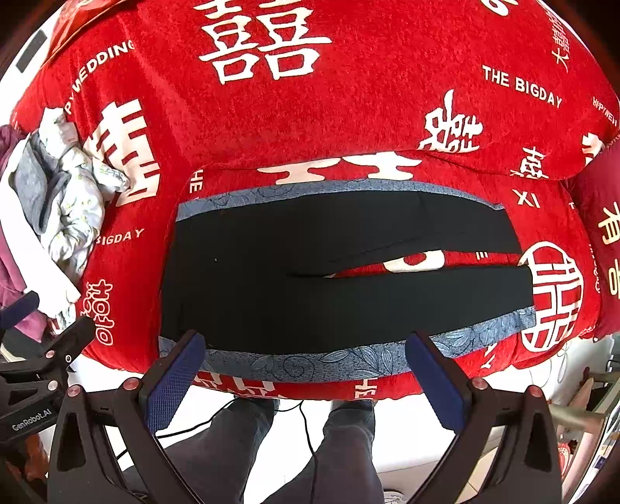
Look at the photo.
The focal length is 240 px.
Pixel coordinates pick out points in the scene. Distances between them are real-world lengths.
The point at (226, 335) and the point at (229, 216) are 25 cm apart.
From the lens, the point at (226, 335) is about 41 cm away.
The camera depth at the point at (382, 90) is 38 cm.
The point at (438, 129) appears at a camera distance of 43 cm.
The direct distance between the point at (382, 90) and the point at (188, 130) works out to 46 cm.
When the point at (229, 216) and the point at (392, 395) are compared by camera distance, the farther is the point at (229, 216).
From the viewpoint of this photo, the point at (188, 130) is 49 cm away.
